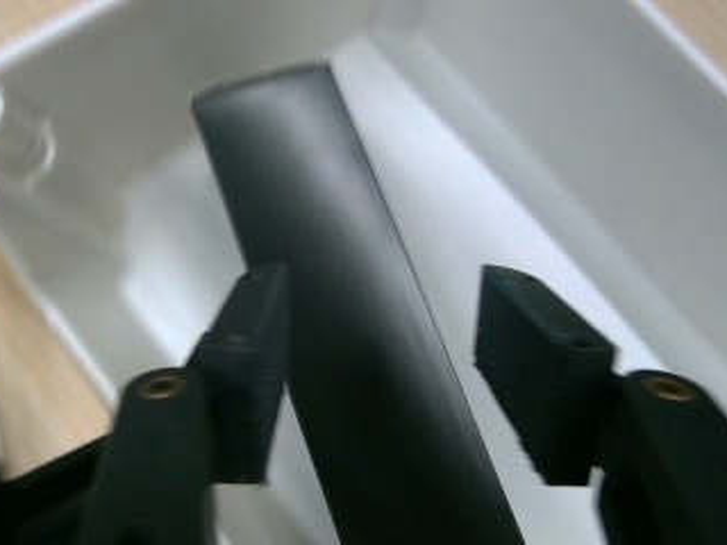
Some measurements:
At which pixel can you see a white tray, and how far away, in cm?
(x=723, y=216), 18.9 cm
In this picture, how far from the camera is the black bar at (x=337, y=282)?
13.2 cm
